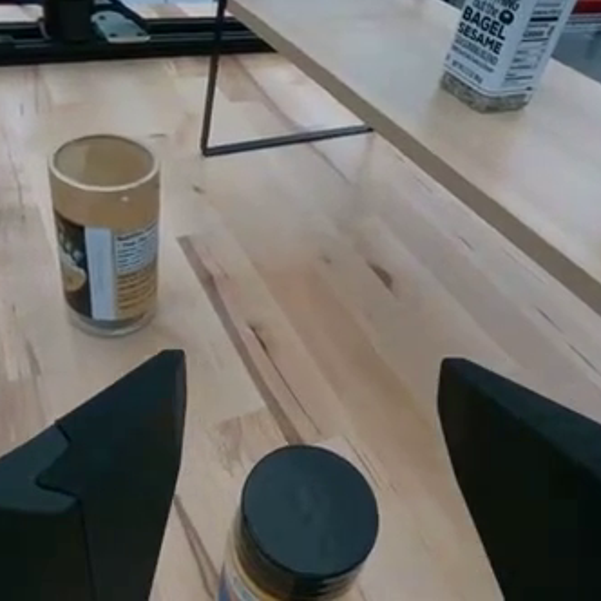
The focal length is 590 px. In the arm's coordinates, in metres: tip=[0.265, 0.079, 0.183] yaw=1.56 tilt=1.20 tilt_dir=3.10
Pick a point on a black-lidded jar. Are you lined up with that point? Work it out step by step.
Black-lidded jar: at (305, 529)
Where the gripper would land if it went straight down: (273, 575)
Error right in the picture: about 0.010 m
Error up in the picture: about 0.013 m
Picture right, in the arm's axes = (cos(yaw), sin(yaw)) = (cos(1.56), sin(1.56)) = (0.011, 1.000)
Picture up, in the arm's axes = (-sin(yaw), cos(yaw)) = (-1.000, 0.011)
Move = error right * picture right + error up * picture up = 0.010 * (0.011, 1.000) + 0.013 * (-1.000, 0.011) = (-0.013, 0.010) m
Goal = tip + move = (0.265, 0.079) + (-0.013, 0.010) = (0.252, 0.089) m
Distance to move = sqrt((-0.013)^2 + 0.010^2) = 0.016 m
Lined up (within 0.02 m)? 0.016 < 0.02, so yes
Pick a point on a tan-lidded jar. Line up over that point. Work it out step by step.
Tan-lidded jar: at (104, 167)
Where the gripper would land if it went straight down: (273, 575)
Error right in the picture: about -0.092 m
Error up in the picture: about 0.220 m
Picture right, in the arm's axes = (cos(yaw), sin(yaw)) = (cos(1.56), sin(1.56)) = (0.011, 1.000)
Picture up, in the arm's axes = (-sin(yaw), cos(yaw)) = (-1.000, 0.011)
Move = error right * picture right + error up * picture up = -0.092 * (0.011, 1.000) + 0.220 * (-1.000, 0.011) = (-0.221, -0.090) m
Goal = tip + move = (0.265, 0.079) + (-0.221, -0.090) = (0.044, -0.011) m
Distance to move = sqrt((-0.221)^2 + (-0.090)^2) = 0.239 m
Lined up already (within 0.02 m)? 0.239 >= 0.02, so no
